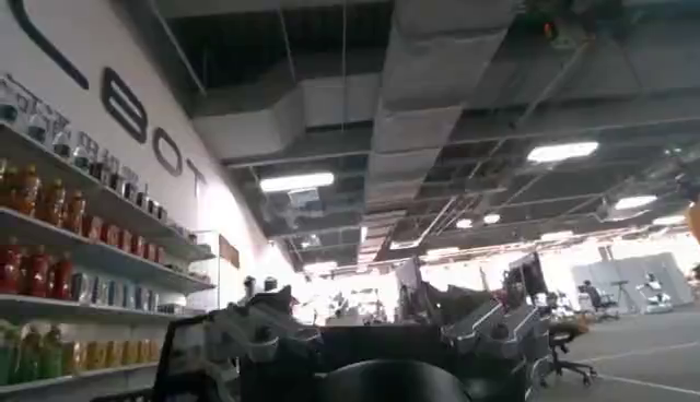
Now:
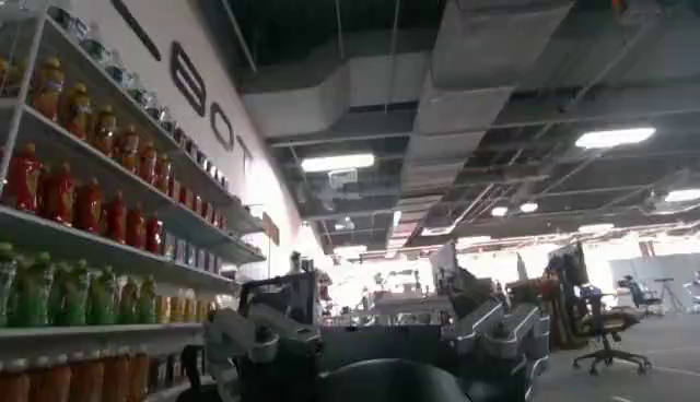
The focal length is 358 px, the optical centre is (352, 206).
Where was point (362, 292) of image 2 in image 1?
[329, 310]
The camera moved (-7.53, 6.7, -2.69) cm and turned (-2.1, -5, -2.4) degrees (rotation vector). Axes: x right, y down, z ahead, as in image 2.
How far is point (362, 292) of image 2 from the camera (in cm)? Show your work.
Same point in image 1: (329, 310)
Lens distortion: small
Corrected for the turn = (329, 310) rotated by (2.1, 5, 2.4) degrees = (356, 295)
Disparity in x = 356 - 362 = -6 px, too small to triangulate
Depth ≈ 489.9 cm
